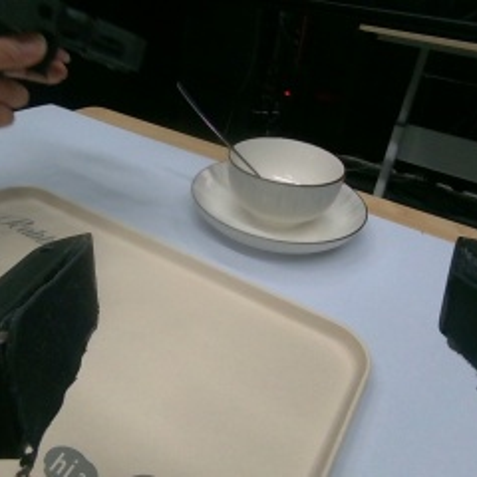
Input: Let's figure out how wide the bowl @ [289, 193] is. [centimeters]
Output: roughly 10.5 cm
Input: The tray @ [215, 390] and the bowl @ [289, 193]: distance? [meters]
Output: ~0.185 m
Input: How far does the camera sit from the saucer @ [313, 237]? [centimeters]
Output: It's 42.2 cm away.
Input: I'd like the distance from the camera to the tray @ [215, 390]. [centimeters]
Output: The depth is 27.4 cm.
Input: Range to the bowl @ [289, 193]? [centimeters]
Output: Close to 38.2 cm.
